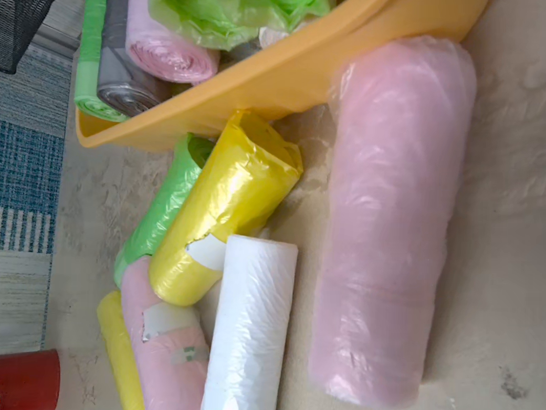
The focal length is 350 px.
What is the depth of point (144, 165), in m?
0.394
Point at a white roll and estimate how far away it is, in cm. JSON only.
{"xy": [258, 277], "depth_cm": 19.5}
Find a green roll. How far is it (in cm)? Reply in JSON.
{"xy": [192, 153], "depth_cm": 25.2}
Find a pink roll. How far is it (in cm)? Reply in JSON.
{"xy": [409, 87], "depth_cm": 13.2}
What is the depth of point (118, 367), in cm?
28.8
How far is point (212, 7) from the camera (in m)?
0.192
